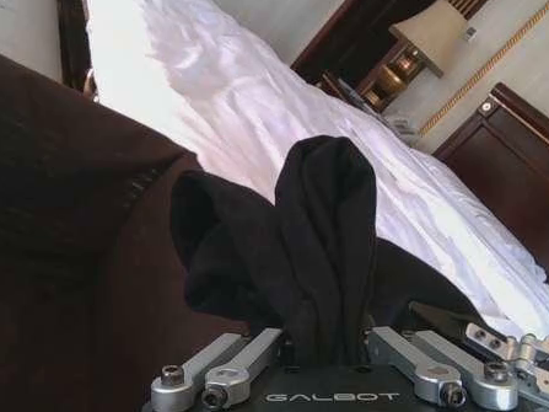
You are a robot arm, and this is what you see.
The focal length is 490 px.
The surface at column 486, row 252 lies at roughly 4.5 ft from the camera.
Between the surface at column 279, row 20 and the surface at column 329, row 411, the one more in the foreground is the surface at column 329, row 411.
The surface at column 120, row 164 sits 1.5 ft from the camera.
Between the surface at column 462, row 35 and the surface at column 520, row 198, the one that comes first in depth is the surface at column 520, row 198.
Relative to the camera, the surface at column 264, row 362 sits at a depth of 0.5 ft.
